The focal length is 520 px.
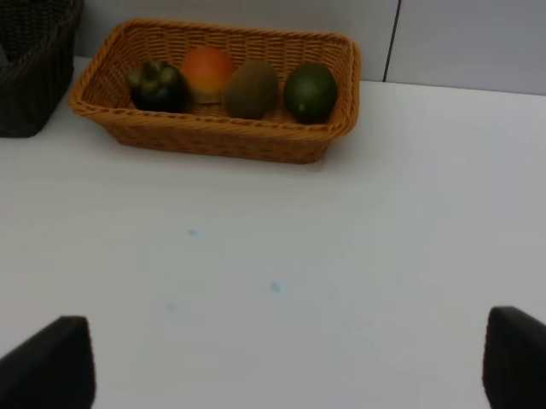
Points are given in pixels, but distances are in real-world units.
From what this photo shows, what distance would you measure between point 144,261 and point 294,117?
24.3 cm

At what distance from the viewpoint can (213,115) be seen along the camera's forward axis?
0.62m

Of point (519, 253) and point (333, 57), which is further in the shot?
point (333, 57)

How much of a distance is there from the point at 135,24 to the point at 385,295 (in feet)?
1.47

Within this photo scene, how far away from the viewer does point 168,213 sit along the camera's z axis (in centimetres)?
52.0

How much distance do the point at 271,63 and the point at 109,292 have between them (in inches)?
14.48

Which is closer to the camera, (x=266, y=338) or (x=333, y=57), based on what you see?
(x=266, y=338)

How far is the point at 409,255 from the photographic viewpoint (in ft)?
1.62

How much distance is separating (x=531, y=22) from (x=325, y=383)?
48.0 centimetres

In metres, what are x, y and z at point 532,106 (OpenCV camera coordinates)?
(0.324, -0.124, 0.660)

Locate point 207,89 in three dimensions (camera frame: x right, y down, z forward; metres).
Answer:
(-0.078, -0.136, 0.606)

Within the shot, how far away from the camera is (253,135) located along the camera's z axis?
0.52 meters

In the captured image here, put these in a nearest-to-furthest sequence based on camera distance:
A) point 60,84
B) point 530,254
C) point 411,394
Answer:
point 411,394
point 530,254
point 60,84

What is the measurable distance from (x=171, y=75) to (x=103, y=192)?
146 millimetres

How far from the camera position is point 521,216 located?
53.2 cm

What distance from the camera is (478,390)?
404 mm

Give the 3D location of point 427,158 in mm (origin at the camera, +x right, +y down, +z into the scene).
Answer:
(172, -52, 587)

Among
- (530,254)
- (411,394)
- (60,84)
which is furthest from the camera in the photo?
(60,84)

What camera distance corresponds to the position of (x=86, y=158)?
22.47 inches

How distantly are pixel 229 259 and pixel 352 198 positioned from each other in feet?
0.49

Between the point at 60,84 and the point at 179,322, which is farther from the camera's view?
the point at 60,84

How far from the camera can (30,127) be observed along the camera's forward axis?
22.98 inches

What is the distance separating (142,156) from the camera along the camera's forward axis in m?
0.58
